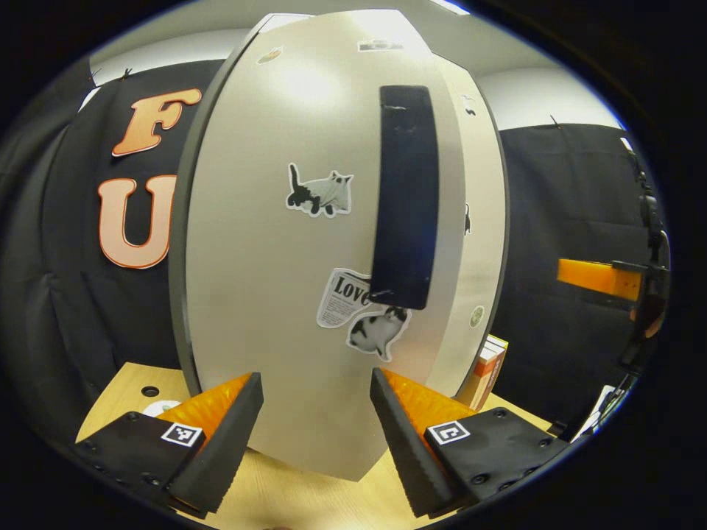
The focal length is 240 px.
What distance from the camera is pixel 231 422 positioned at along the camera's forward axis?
0.076 meters

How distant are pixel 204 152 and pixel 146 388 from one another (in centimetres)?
74.5

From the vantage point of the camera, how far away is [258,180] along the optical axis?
0.192 m

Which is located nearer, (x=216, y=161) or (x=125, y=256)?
(x=216, y=161)

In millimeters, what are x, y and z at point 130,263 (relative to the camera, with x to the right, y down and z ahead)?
(-624, -8, 444)

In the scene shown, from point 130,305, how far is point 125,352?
0.714ft

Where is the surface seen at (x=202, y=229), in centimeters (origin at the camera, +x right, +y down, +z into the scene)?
(-14.1, -3.9, 18.6)

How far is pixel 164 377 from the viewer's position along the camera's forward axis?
48.5 centimetres

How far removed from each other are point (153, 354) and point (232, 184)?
0.752 meters

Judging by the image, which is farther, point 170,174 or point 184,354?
point 170,174

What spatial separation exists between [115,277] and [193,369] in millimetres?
569

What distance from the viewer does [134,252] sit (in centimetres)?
44.7

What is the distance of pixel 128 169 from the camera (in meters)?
0.391

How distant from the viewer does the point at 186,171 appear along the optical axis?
17.5cm

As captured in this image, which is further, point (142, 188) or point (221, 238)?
point (142, 188)

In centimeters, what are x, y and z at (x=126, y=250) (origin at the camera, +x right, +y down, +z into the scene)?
(-63.4, -5.0, 43.1)

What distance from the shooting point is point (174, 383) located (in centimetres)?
48.4

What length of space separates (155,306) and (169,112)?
71.9 centimetres

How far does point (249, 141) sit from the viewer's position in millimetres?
185

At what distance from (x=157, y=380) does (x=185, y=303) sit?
0.628 metres

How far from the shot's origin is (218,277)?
195mm
